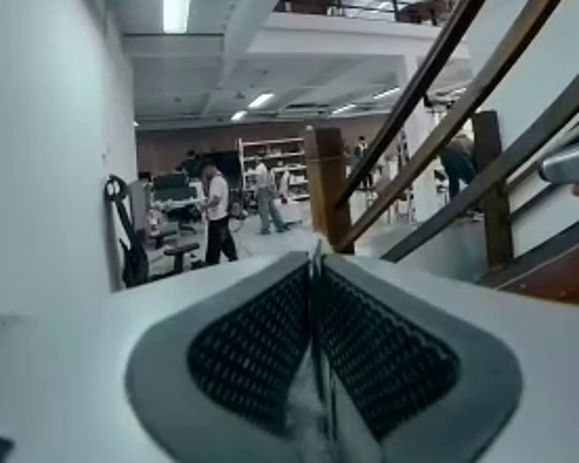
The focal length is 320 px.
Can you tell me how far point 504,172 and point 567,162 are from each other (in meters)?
0.66

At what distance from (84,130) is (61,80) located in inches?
17.92

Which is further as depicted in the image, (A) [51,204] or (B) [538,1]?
(A) [51,204]

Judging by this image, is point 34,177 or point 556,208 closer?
point 34,177

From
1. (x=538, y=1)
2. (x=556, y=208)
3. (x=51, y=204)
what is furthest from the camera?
(x=556, y=208)

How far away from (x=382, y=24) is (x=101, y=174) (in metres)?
3.79

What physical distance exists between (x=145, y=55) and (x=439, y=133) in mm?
3204

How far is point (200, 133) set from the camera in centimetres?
627.5

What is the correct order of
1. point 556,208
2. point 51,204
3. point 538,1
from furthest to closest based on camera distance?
point 556,208 > point 51,204 > point 538,1

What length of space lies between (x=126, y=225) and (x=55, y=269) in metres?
0.99

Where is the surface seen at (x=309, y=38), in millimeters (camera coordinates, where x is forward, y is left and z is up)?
(3233, -218, 2243)

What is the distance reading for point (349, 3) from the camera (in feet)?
11.72

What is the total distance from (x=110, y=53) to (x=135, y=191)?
1423mm

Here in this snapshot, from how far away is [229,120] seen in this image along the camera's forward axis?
6364mm

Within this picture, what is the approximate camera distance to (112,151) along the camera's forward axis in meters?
2.39

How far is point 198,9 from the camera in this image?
2.35m

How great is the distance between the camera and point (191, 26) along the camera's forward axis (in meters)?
2.69

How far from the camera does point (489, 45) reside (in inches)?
71.95

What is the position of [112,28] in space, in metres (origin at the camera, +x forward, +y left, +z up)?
(2.185, 1.627, 1.637)

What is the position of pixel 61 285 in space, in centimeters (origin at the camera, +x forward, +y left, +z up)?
(126.5, 94.3, -29.1)

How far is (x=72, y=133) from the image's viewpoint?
1.44 m

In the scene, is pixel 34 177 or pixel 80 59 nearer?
pixel 34 177

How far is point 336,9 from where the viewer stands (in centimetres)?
352.2
